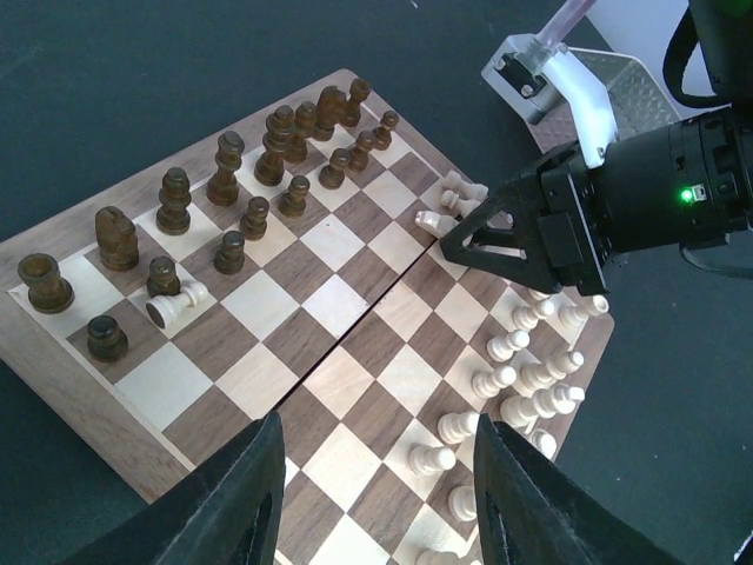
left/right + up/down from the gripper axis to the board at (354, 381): left by 15 mm, down by 82 mm
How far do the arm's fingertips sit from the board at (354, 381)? ~153 mm
